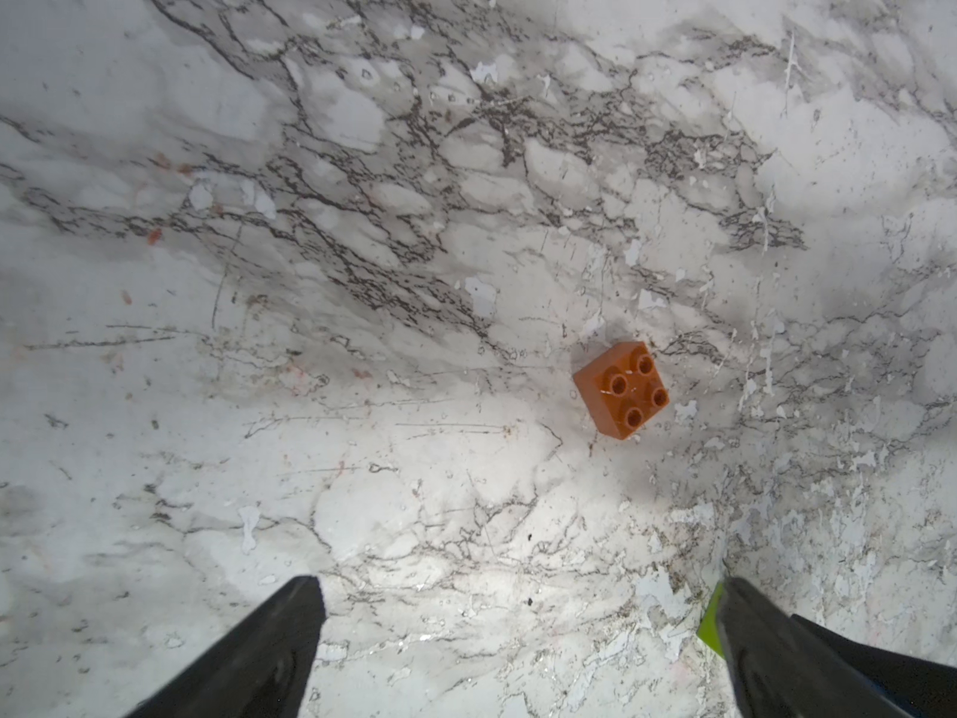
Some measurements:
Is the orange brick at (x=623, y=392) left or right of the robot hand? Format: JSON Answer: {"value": "right"}
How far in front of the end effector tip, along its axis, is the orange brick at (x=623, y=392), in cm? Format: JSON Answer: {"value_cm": 8.9}
